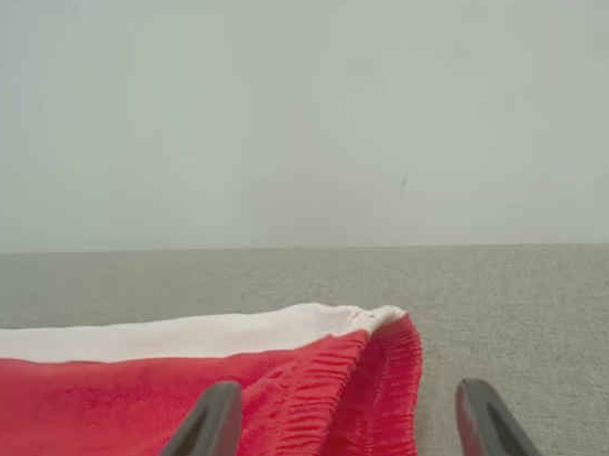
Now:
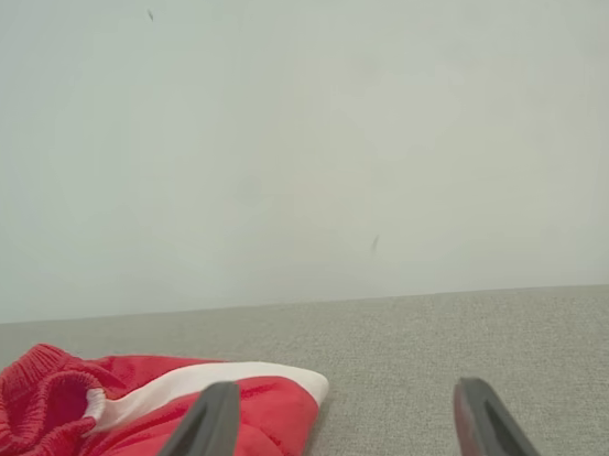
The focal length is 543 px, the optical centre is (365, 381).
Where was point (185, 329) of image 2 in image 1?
[184, 271]
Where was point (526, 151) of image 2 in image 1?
[587, 84]
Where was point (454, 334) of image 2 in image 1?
[494, 293]
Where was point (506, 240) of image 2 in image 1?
[553, 189]
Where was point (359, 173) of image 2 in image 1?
[392, 101]
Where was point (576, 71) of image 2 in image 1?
out of view
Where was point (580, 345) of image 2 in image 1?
out of view
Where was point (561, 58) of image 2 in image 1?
out of view
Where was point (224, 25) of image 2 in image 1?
out of view
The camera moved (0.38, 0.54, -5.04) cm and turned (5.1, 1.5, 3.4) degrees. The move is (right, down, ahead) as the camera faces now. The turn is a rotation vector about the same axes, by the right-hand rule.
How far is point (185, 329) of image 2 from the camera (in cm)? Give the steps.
In image 1: (184, 271)
Lens distortion: small
With the camera's turn undone = (184, 271) rotated by (-5.1, -1.5, -3.4) degrees = (166, 331)
Shift in x = 166 - 185 = -19 px
Pixels from centre = 166 - 365 = -199 px
Depth = (focal length × move right - pixels from centre × move ahead) / shift = (543 × 0.38 - (-199) × (-5.04)) / (-19) = (206.34 - 1002.96) / (-19) = -796.62 / (-19) = 41.9 cm
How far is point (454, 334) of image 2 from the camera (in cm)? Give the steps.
In image 1: (494, 293)
Lens distortion: small
With the camera's turn undone = (494, 293) rotated by (-5.1, -1.5, -3.4) degrees = (474, 335)
Shift in x = 474 - 454 = 20 px
Pixels from centre = 474 - 365 = 109 px
Depth = (focal length × move right - pixels from centre × move ahead) / shift = (543 × 0.38 - 109 × (-5.04)) / 20 = (206.34 - (-549.36)) / 20 = 755.7 / 20 = 37.8 cm
